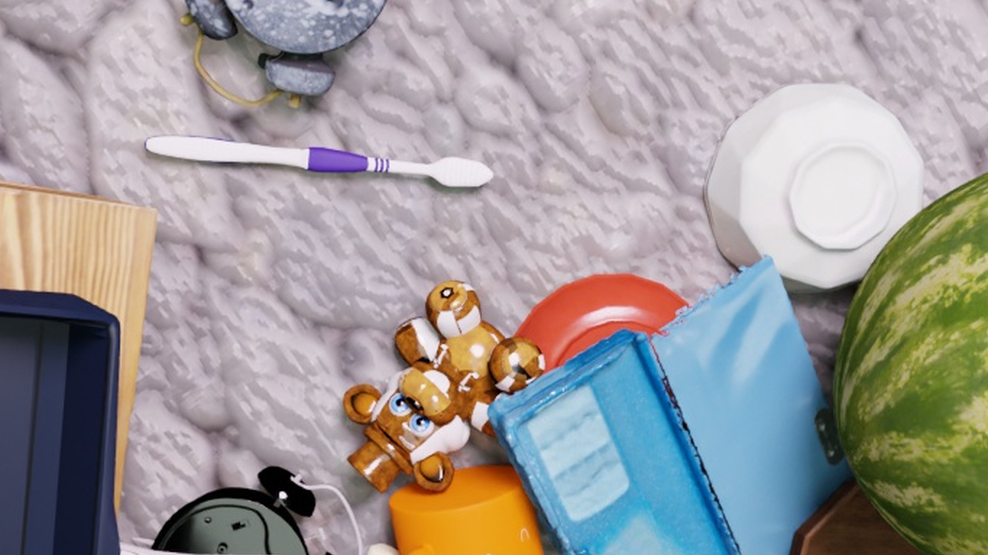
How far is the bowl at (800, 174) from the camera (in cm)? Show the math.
Endpoints: (706, 187), (924, 187)
True size ≈ 11.5 cm
Size in the image = 924 - 706 = 218 px
Focal length ≈ 1330 px
Depth = focal length · true size / size in the image = 1330 · 11.5 / 218 = 70.2 cm
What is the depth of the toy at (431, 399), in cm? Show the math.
Endpoints: (492, 325), (364, 477)
True size ≈ 10.8 cm
Size in the image = √((492 - 364)² + (477 - 325)²) = 199 px
Depth = focal length · true size / size in the image = 1330 · 10.8 / 199 = 72.2 cm
